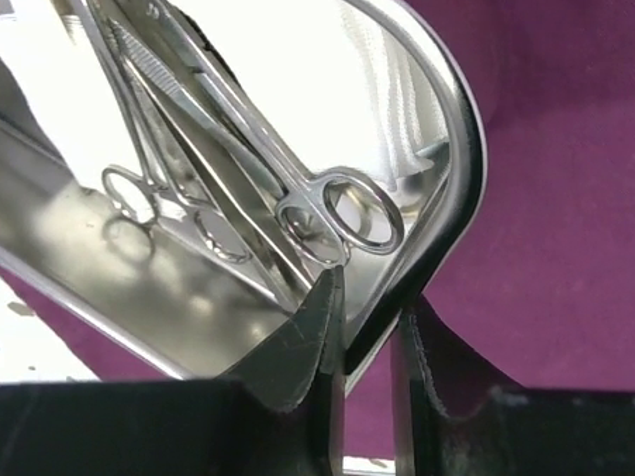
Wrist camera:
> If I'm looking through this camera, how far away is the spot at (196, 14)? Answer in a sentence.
The z-distance from the camera to the spot at (196, 14) is 0.128 m.
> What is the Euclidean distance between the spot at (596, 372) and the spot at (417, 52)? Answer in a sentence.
The direct distance between the spot at (596, 372) and the spot at (417, 52) works out to 0.193 m.
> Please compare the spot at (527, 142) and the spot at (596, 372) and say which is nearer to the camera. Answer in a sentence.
The spot at (527, 142) and the spot at (596, 372) differ in depth, and the closer of them is the spot at (527, 142).
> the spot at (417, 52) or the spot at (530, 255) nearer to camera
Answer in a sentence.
Checking the spot at (417, 52) against the spot at (530, 255), the one with less depth is the spot at (417, 52).
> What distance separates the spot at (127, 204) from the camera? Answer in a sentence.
The range from the camera to the spot at (127, 204) is 0.211 m.
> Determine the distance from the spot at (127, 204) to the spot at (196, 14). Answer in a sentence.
Taking depth into account, the spot at (127, 204) and the spot at (196, 14) are 0.100 m apart.
